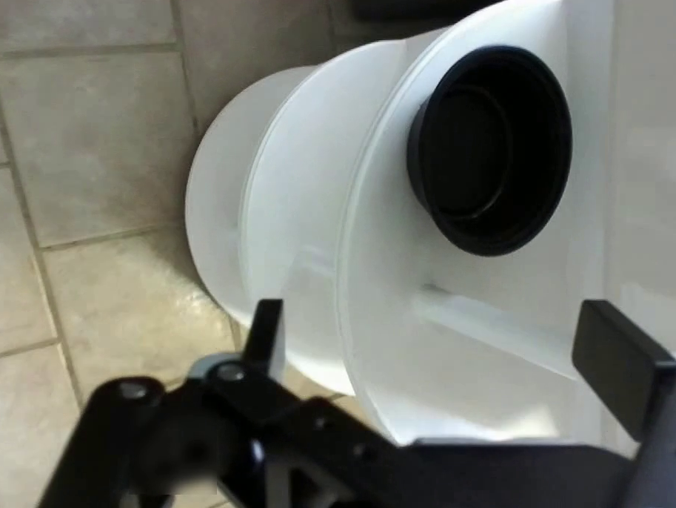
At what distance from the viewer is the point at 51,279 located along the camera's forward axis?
0.903 meters

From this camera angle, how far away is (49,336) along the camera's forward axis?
91.7 cm

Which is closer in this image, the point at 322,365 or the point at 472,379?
the point at 472,379

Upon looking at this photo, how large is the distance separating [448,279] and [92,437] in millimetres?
463

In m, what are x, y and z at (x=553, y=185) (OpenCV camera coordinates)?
(0.201, -0.064, 0.513)

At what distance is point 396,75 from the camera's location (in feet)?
2.516

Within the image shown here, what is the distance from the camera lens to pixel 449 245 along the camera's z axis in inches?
20.67

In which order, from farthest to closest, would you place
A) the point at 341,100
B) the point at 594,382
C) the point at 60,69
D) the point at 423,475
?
the point at 60,69 > the point at 341,100 > the point at 594,382 > the point at 423,475

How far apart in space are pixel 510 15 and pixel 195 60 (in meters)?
0.616

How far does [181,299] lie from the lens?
1.019 metres

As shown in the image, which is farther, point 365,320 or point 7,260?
point 7,260

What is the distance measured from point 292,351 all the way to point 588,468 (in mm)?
690

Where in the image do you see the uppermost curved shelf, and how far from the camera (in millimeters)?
(383, 311), 501 millimeters

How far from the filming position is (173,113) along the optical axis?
0.953 m

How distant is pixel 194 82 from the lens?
96.0 cm

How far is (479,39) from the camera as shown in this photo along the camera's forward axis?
1.643ft

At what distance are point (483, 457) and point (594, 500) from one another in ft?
0.057

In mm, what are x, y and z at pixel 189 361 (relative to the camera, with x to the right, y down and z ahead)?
(-288, 209, 1049)
